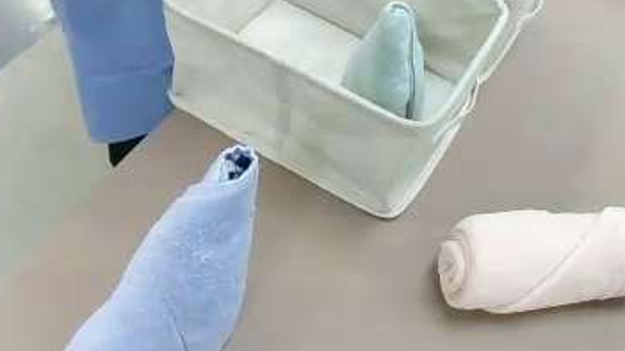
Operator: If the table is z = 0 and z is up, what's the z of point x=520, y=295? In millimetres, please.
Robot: Roughly 50 mm
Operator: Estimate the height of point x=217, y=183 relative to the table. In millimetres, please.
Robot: Roughly 188 mm
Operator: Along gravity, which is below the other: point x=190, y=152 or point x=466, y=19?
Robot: Point x=190, y=152
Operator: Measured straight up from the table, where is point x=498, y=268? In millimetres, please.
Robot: Roughly 71 mm
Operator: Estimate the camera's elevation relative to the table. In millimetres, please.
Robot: Roughly 518 mm
